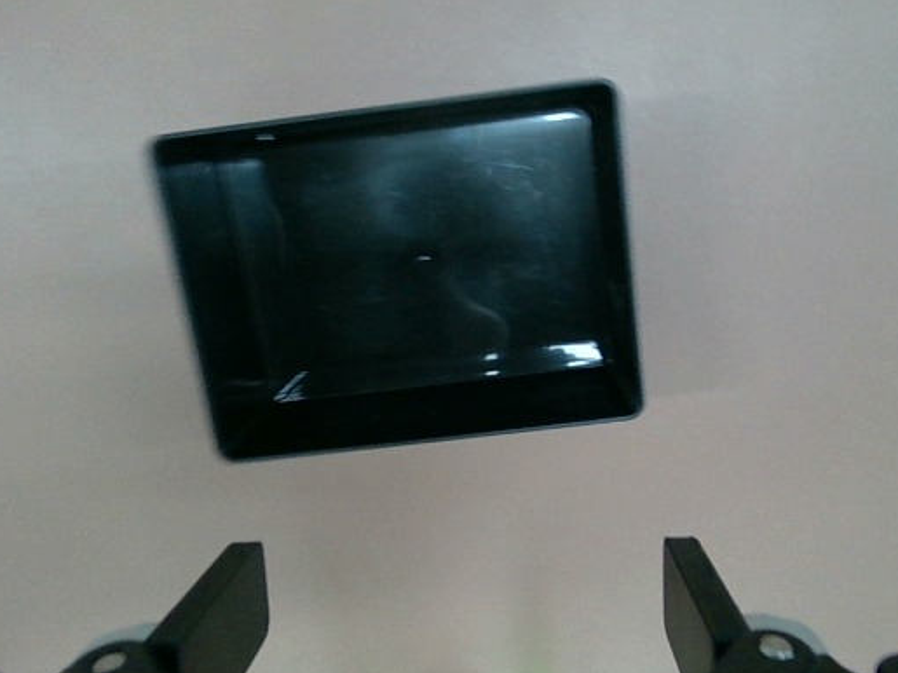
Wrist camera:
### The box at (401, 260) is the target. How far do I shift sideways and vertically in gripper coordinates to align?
7.6 centimetres left, 5.1 centimetres up

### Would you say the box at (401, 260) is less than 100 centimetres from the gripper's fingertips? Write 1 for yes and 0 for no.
1

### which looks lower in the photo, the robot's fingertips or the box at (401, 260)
the robot's fingertips

